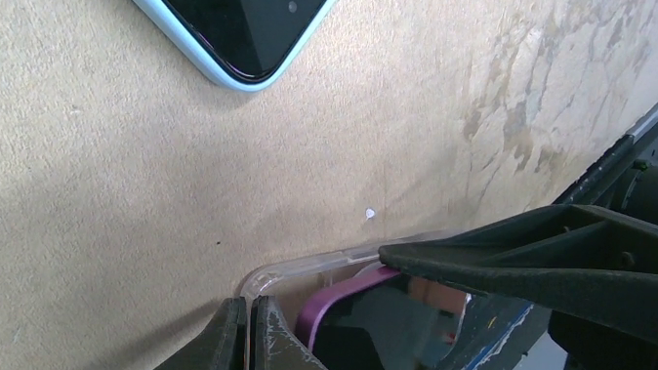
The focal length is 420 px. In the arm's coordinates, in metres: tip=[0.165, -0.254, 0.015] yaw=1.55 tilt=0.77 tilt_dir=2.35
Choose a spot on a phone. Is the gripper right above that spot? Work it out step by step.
Phone: at (241, 34)
Spot straight below the gripper: (237, 294)
Offset right in the image ≈ -0.006 m
Offset up in the image ≈ 0.086 m
Image right, in the arm's axes = (cos(yaw), sin(yaw)) = (cos(1.55), sin(1.55)) = (0.021, 1.000)
Image up, in the arm's axes = (-sin(yaw), cos(yaw)) = (-1.000, 0.021)
Move = offset right · image right + offset up · image up = -0.006 · (0.021, 1.000) + 0.086 · (-1.000, 0.021) = (-0.086, -0.004) m
Goal = tip + move = (0.165, -0.254) + (-0.086, -0.004) = (0.079, -0.258) m
Distance to move = √((-0.086)² + (-0.004)²) = 0.086 m
Lined up (within 0.02 m)? 0.086 ≥ 0.02, so no
